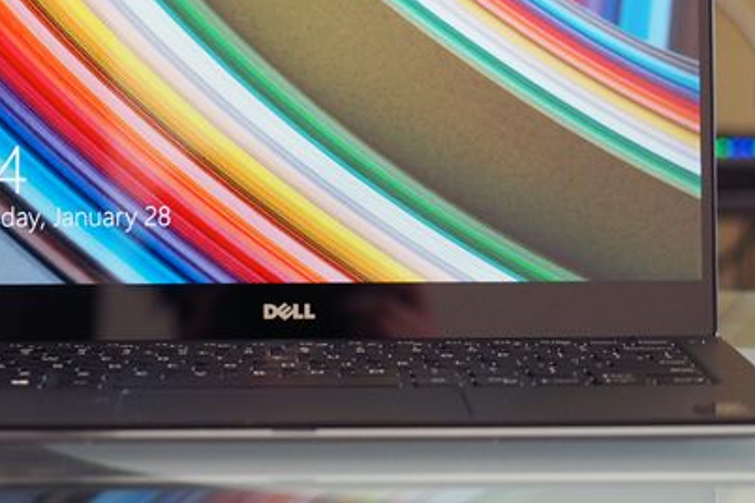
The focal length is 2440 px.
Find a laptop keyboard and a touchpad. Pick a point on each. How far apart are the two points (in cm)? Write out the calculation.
Laptop keyboard: at (292, 366), depth ≈ 81.3 cm
Touchpad: at (292, 408), depth ≈ 75.8 cm
Offset across the image ≈ 0.7 cm
Depth offset = 81.3 − 75.8 = 5.5 cm
Distance = √(offset across the image² + depth offset²) = √(0.7² + 5.5²) = 5.5 cm
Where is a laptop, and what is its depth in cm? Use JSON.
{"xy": [290, 130], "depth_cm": 87.0}
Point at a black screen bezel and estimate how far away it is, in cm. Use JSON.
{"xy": [327, 301], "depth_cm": 86.9}
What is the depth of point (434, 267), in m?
0.87
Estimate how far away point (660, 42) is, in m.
0.86
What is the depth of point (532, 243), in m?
0.87
